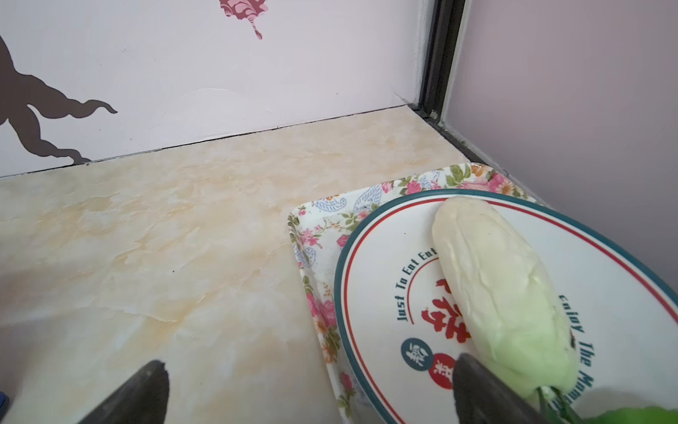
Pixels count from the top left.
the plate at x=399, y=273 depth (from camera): 22.7 cm
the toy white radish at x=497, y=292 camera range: 17.7 cm
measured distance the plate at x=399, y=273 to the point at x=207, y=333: 14.8 cm
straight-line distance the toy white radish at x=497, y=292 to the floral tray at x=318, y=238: 14.5 cm
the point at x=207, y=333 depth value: 20.6 cm
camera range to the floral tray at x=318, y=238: 26.9 cm
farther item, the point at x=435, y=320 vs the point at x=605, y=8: the point at x=605, y=8
